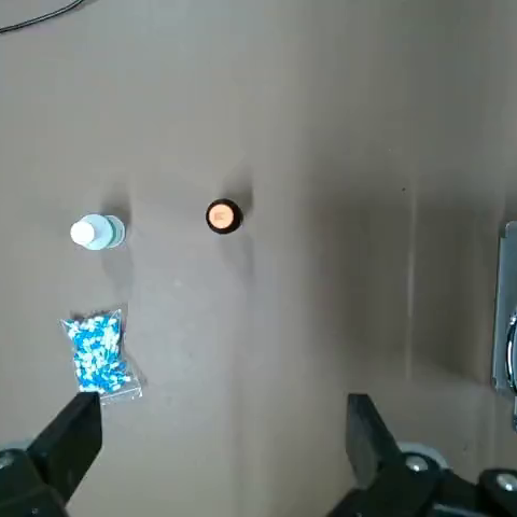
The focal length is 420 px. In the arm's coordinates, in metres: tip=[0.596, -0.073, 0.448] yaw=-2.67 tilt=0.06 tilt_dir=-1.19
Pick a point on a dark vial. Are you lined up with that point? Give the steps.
Dark vial: pixel (223, 218)
Where the gripper would land: (246, 277)
Error right in the picture ~ -0.027 m
Error up in the picture ~ 0.082 m
Picture right, in the arm's axes = (cos(yaw), sin(yaw)) = (cos(-2.67), sin(-2.67)) = (-0.891, -0.454)
Picture up, in the arm's axes = (-sin(yaw), cos(yaw)) = (0.454, -0.891)
Move = error right * picture right + error up * picture up = -0.027 * (-0.891, -0.454) + 0.082 * (0.454, -0.891) = (0.061, -0.061) m
Goal = tip + move = (0.596, -0.073) + (0.061, -0.061) = (0.657, -0.134) m
Distance to move = sqrt(0.061**2 + (-0.061)**2) = 0.086 m
Lined up (within 0.02 m)? 0.086 >= 0.02, so no
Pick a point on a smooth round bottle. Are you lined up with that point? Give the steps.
Smooth round bottle: pixel (98, 233)
Where the gripper would land: (246, 277)
Error right in the picture ~ -0.186 m
Error up in the picture ~ 0.065 m
Picture right, in the arm's axes = (cos(yaw), sin(yaw)) = (cos(-2.67), sin(-2.67)) = (-0.891, -0.454)
Picture up, in the arm's axes = (-sin(yaw), cos(yaw)) = (0.454, -0.891)
Move = error right * picture right + error up * picture up = -0.186 * (-0.891, -0.454) + 0.065 * (0.454, -0.891) = (0.195, 0.027) m
Goal = tip + move = (0.596, -0.073) + (0.195, 0.027) = (0.791, -0.046) m
Distance to move = sqrt(0.195**2 + 0.027**2) = 0.197 m
Lined up (within 0.02 m)? 0.197 >= 0.02, so no
